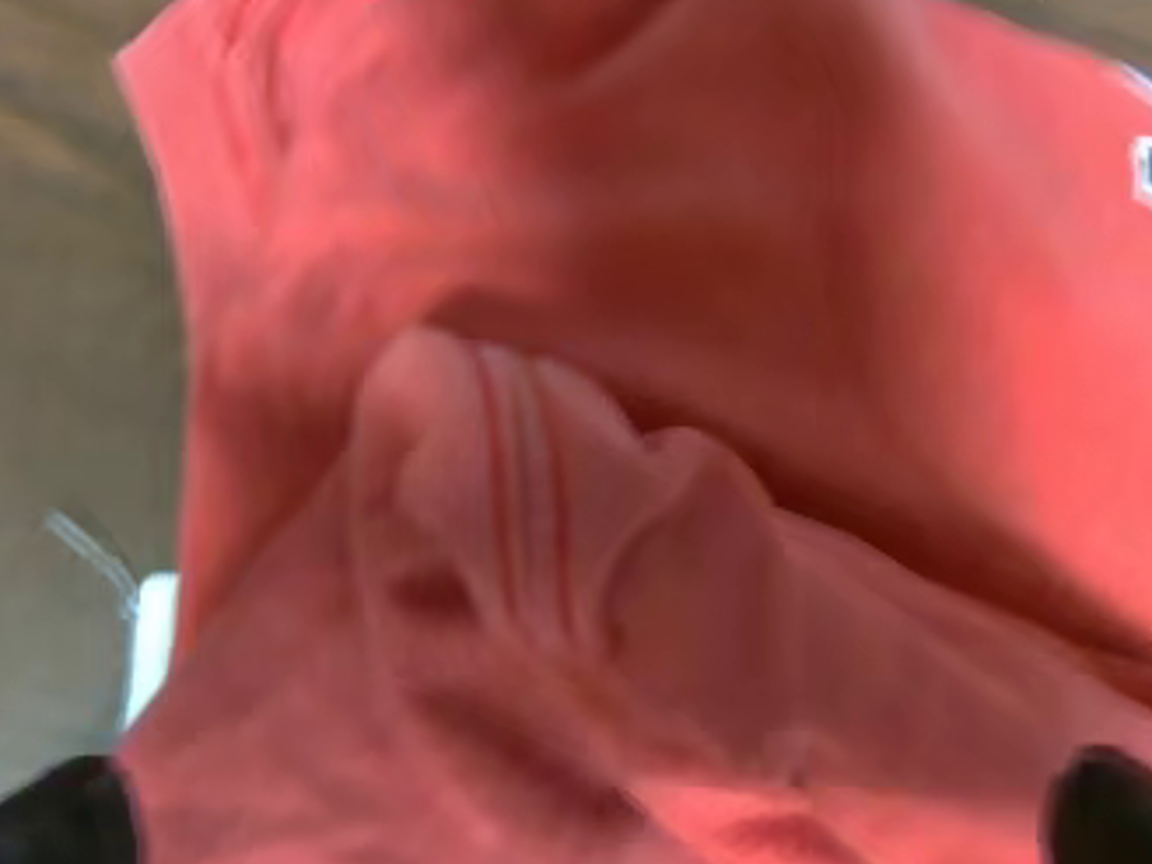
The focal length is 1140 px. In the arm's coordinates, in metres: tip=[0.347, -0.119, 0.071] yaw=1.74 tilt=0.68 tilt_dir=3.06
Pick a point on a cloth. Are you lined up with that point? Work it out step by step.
Cloth: pixel (873, 414)
Spot straight below the gripper: (488, 739)
Offset right in the picture ≈ 0.062 m
Offset up in the picture ≈ 0.052 m
Picture right, in the arm's axes = (cos(yaw), sin(yaw)) = (cos(1.74), sin(1.74)) = (-0.168, 0.986)
Picture up, in the arm's axes = (-sin(yaw), cos(yaw)) = (-0.986, -0.168)
Move = offset right · picture right + offset up · picture up = 0.062 · (-0.168, 0.986) + 0.052 · (-0.986, -0.168) = (-0.062, 0.052) m
Target = tip + move = (0.347, -0.119) + (-0.062, 0.052) = (0.285, -0.067) m
Length of the move = √((-0.062)² + 0.052²) = 0.081 m
Lined up (within 0.02 m)? 0.081 ≥ 0.02, so no
